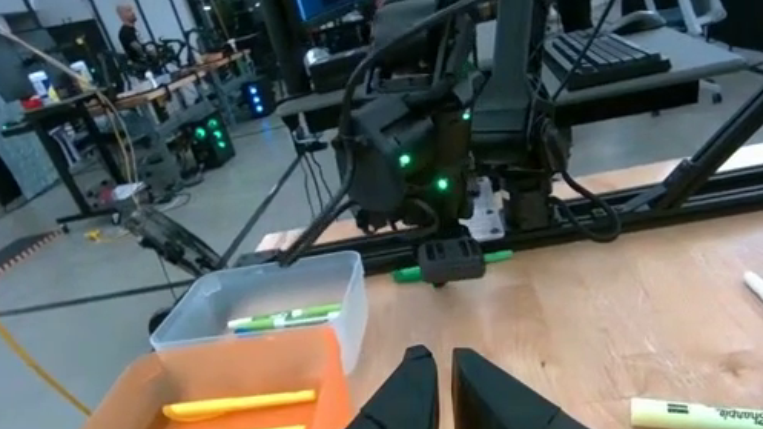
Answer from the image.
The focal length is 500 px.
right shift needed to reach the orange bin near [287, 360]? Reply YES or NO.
NO
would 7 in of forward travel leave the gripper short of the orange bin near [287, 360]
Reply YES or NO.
YES
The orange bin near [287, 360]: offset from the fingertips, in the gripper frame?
3.7 in to the left, then 5.9 in down, then 10.5 in forward
